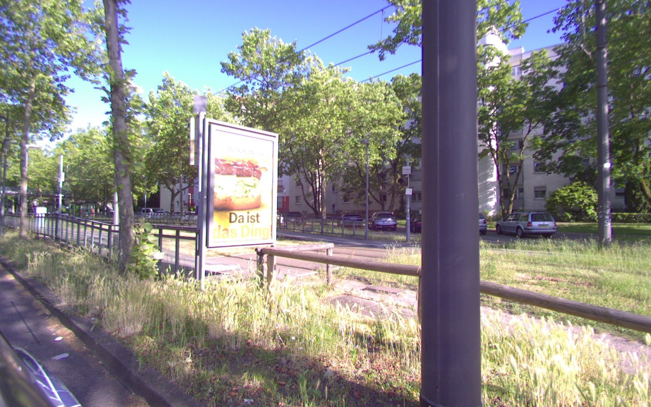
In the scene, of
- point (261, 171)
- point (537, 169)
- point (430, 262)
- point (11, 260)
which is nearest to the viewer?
point (261, 171)

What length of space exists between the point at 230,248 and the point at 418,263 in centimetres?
491

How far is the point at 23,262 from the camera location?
28.1 ft

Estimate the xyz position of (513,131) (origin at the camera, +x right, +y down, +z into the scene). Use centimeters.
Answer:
(1734, -646, 3234)

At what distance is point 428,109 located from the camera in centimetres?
212

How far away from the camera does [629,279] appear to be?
247 inches

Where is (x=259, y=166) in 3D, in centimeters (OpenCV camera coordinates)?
(-114, -62, 605)

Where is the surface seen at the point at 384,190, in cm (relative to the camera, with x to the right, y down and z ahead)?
(772, -170, 4585)

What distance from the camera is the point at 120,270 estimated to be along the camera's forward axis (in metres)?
7.25

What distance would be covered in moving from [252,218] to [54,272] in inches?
196

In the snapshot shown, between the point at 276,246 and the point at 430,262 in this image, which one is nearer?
the point at 276,246

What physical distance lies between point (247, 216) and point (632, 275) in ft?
26.0

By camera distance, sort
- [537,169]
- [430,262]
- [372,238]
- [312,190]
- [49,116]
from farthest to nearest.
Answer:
1. [312,190]
2. [537,169]
3. [49,116]
4. [372,238]
5. [430,262]

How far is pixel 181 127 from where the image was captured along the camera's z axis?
28520 millimetres

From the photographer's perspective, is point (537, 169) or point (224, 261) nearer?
point (224, 261)

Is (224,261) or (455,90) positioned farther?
(224,261)

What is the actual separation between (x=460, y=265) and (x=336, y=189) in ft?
133

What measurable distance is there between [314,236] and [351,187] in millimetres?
28148

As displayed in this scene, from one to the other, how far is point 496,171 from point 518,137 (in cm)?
561

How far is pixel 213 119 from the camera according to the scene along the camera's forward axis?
5.40 metres

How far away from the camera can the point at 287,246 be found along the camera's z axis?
517cm

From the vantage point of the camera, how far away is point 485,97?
1.96 m

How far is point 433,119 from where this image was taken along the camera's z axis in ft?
6.82
